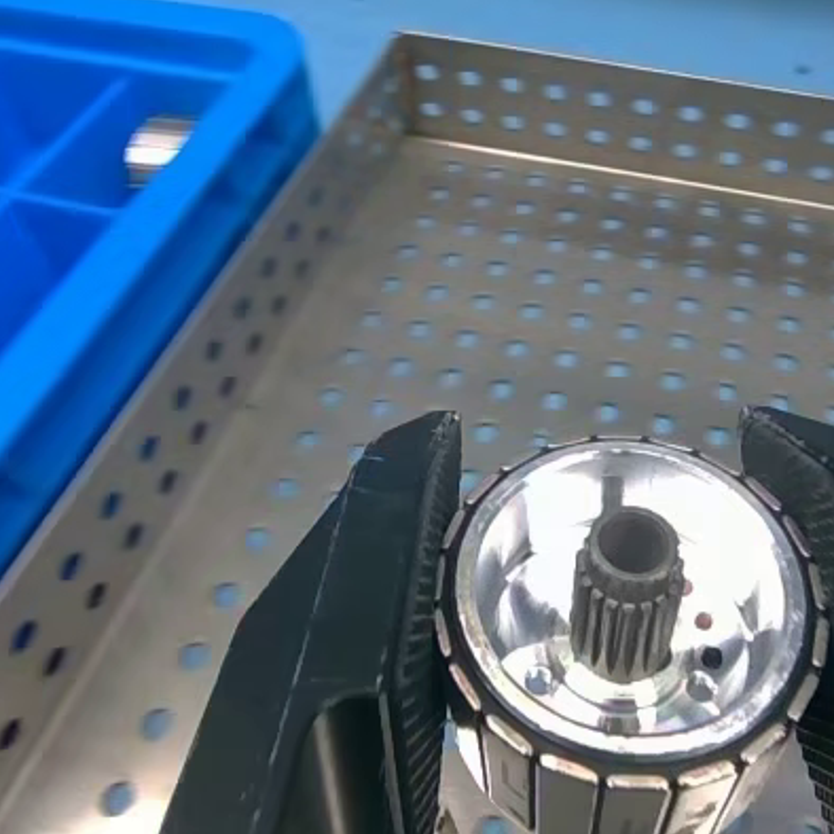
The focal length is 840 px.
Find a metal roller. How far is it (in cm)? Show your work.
Pixel: (629, 627)
Edges: (439, 644), (824, 644)
Apparent size = 824 − 439 = 385 px
Real size ≈ 3.4 cm
Depth = focal length × real size / apparent size = 840 × 3.4 / 385 = 7.4 cm
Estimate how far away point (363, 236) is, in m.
0.288
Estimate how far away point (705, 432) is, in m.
0.240
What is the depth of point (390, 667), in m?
0.060
